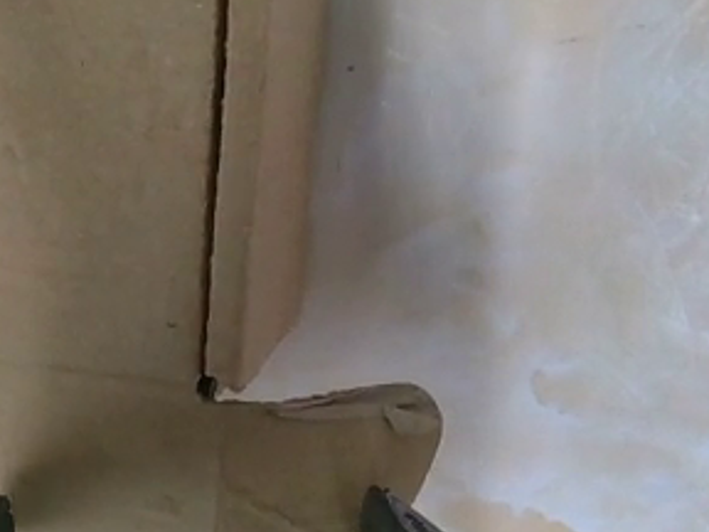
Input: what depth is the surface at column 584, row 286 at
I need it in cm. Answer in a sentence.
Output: I'd estimate 17.2 cm.
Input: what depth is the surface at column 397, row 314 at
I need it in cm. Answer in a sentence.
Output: It's 17.7 cm away.
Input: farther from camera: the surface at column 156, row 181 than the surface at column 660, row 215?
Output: nope
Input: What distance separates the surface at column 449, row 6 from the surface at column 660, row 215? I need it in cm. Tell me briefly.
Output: Around 4.9 cm, point to point.
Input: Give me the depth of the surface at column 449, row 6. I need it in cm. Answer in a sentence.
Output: It's roughly 16.8 cm from the lens.
